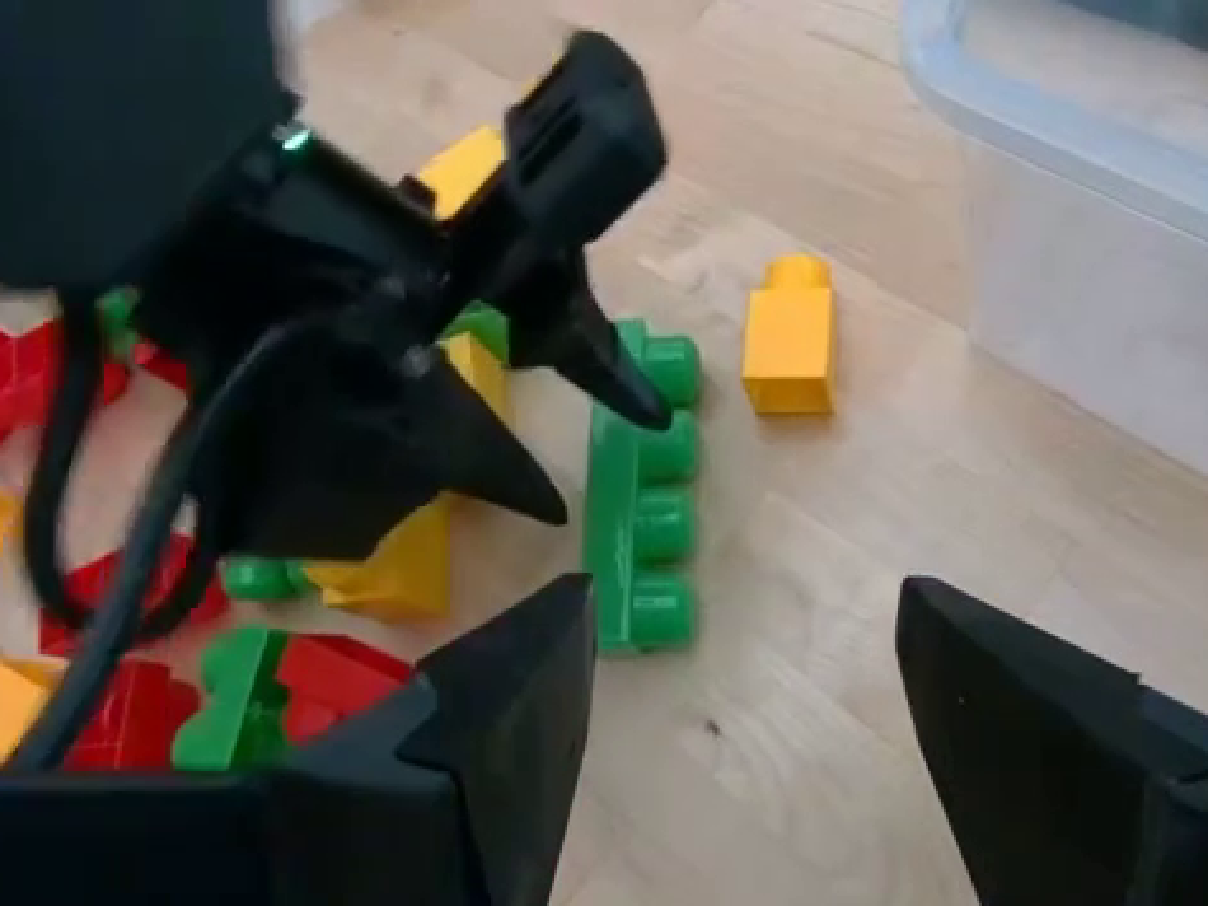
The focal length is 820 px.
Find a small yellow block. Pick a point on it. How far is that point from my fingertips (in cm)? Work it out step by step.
Where the fingertips would meet: at (757, 600), depth ~ 10.9 cm
Small yellow block: at (789, 349), depth ~ 29.9 cm
Ahead = object depth - fingertip depth = 29.9 - 10.9 = 19.0 cm
Right of the fingertips ~ 3.0 cm
Down from the fingertips ~ -5.9 cm
Total distance = sqrt(ahead**2 + right**2 + down**2) = sqrt(19.0**2 + 3.0**2 + (-5.9)**2) = 20.1 cm
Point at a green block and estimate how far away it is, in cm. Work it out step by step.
Position in the image: (642, 459)
Edge pixels: (638, 650), (644, 327)
Apparent size = sqrt((644 - 638)**2 + (650 - 327)**2) = 323 px
Physical size ~ 12.4 cm
Depth = focal length * physical size / apparent size = 820 * 12.4 / 323 = 31.5 cm
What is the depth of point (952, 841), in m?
0.26
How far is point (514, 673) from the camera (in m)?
0.07
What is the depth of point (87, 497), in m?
0.41
